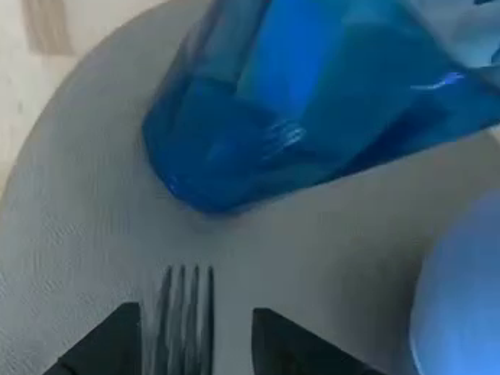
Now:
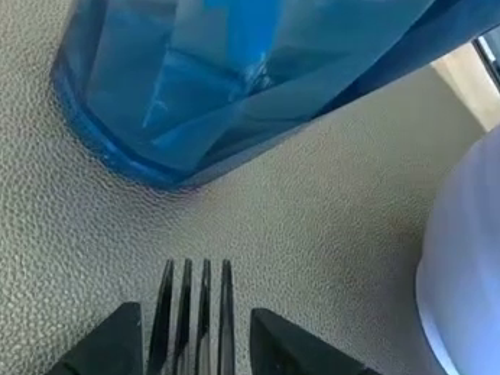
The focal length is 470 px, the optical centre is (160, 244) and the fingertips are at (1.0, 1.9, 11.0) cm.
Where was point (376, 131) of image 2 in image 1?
[407, 181]
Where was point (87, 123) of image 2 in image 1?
[163, 161]
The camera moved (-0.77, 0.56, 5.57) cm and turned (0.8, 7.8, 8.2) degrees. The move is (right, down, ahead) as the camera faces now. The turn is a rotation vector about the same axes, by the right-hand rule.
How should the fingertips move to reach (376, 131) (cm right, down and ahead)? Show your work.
Same point in image 1: (407, 181)
Lens distortion: small
Without the rotation = (407, 181) rotated by (-0.8, -7.8, -8.2) degrees = (320, 163)
Disparity in x = 320 − 376 = -56 px
Pixels from centre = 320 − 160 = 160 px
Depth = (focal length × move right − pixels from centre × move ahead) / disparity = (470 × (-0.77) − 160 × 5.57) / (-56) = (-361.9 − 891.2) / (-56) = -1253.1 / (-56) = 22.4 cm
Right of the camera = (x − centre x) × depth / focal length = (376 − 160) × 22.4 / 470 = 10.3 cm
Down from the camera = (y − centre y) × depth / focal length = (131 − 244) × 22.4 / 470 = -5.4 cm
From the fingertips = (right, down, depth) − fingertips = (10.3, -5.4, 22.4) − (1.0, 1.9, 11.0) = (9.3, -7.3, 11.4) cm
Between the fingers? no
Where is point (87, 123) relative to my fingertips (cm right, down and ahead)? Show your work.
Same point in image 1: (163, 161)
Lens distortion: small
Without the rotation = (163, 161) rotated by (-0.8, -7.8, -8.2) degrees = (87, 172)
Disparity in y = 172 − 123 = 49 px
Pixels from centre = 172 − 244 = -72 px
Depth = (focal length × move down − pixels from centre × move ahead) / disparity = (470 × 0.56 − (-72) × 5.57) / 49 = (263.2 − (-401.04)) / 49 = 664.24 / 49 = 13.6 cm
Right of the camera = (x − centre x) × depth / focal length = (87 − 160) × 13.6 / 470 = -2.1 cm
Down from the camera = (y − centre y) × depth / focal length = (123 − 244) × 13.6 / 470 = -3.5 cm
From the fingertips = (right, down, depth) − fingertips = (-2.1, -3.5, 13.6) − (1.0, 1.9, 11.0) = (-3.1, -5.4, 2.6) cm
Between the fingers? no
